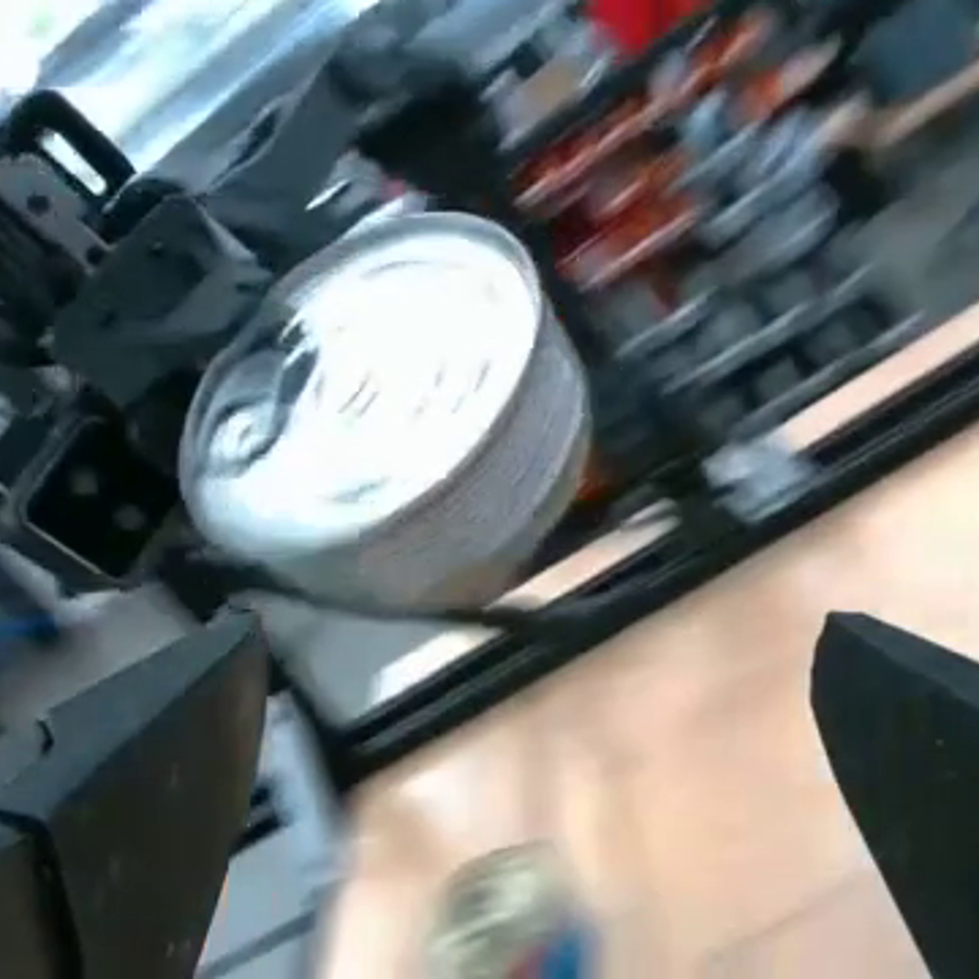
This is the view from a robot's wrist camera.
Cam view up-or-down from the tool axis for the can at 509,934:
down
the can at 509,934 along-axis distance ahead of gripper:
21.8 cm
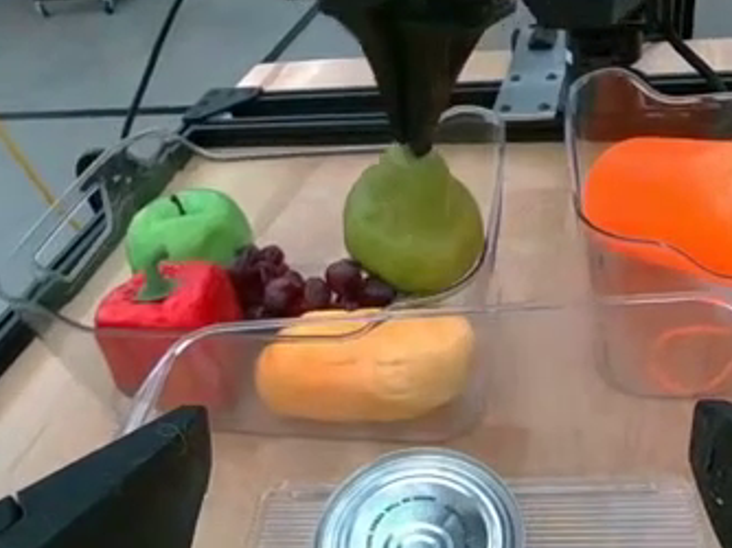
Cam view up-or-down from the tool axis for the round silver can at 419,533:
down
the red pepper at 176,297 along-axis distance ahead of gripper:
24.9 cm
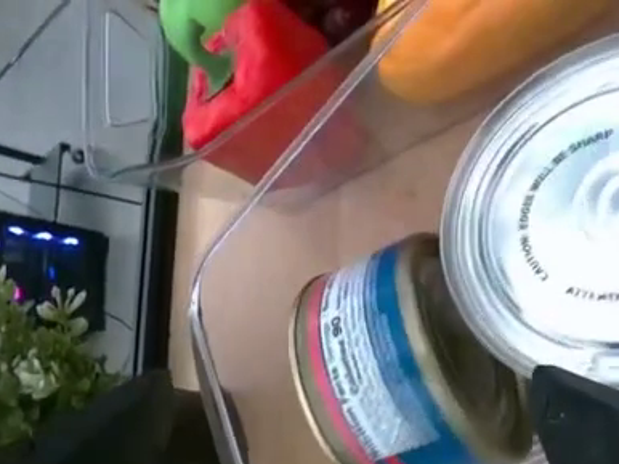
the can at 388,378 along-axis distance ahead of gripper:
2.4 cm
